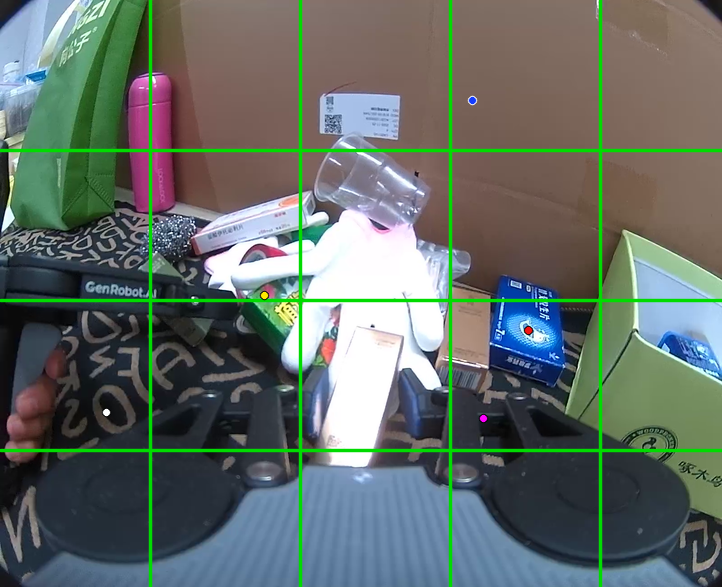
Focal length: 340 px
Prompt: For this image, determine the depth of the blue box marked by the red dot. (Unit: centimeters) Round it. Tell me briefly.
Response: Around 22 centimetres.

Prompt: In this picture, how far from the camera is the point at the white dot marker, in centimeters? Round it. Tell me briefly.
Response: The point at the white dot marker sits about 14 centimetres away.

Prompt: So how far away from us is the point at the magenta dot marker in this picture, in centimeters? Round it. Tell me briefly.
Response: 9 centimetres.

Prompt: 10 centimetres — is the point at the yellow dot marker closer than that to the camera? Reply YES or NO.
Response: NO

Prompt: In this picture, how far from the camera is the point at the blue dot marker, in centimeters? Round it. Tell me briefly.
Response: Close to 24 centimetres.

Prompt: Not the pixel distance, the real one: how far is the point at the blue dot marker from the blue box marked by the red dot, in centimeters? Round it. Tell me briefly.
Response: Approximately 20 centimetres.

